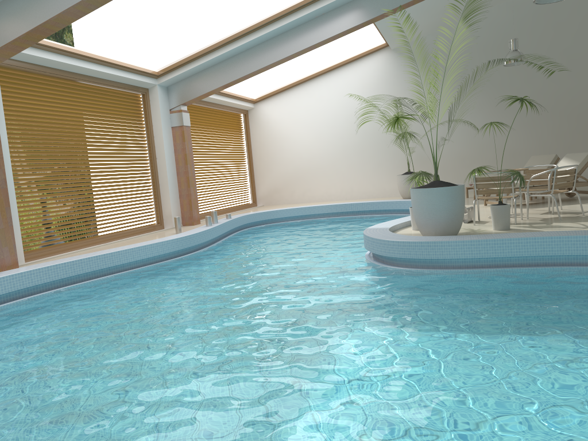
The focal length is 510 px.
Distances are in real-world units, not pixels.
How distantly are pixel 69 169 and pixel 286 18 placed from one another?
485 centimetres

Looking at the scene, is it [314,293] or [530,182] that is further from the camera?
[530,182]

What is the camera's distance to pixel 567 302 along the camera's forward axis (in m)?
4.10

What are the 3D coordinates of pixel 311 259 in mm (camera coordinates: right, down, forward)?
(246, 545, 7163)

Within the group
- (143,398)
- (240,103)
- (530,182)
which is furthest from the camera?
(240,103)

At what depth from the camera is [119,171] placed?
10188mm

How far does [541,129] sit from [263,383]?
41.9ft

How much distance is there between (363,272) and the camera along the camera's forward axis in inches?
235

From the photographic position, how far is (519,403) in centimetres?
253

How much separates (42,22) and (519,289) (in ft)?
19.3

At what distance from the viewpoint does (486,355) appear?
3178 mm

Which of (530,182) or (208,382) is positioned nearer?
(208,382)

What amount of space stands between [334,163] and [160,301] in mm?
10453

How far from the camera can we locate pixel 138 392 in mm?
3083

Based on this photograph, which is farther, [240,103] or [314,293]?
[240,103]

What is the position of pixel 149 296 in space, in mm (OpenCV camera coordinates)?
(-1625, 850, 5730)

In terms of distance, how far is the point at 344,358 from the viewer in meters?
3.33

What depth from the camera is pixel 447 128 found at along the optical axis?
14096mm

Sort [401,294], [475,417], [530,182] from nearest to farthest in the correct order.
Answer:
[475,417], [401,294], [530,182]

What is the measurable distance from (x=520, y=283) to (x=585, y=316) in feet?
3.61

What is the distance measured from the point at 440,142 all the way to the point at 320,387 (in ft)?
40.5

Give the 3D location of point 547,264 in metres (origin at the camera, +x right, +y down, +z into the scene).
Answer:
(2.72, 0.47, 5.46)

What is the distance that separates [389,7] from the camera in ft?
31.0
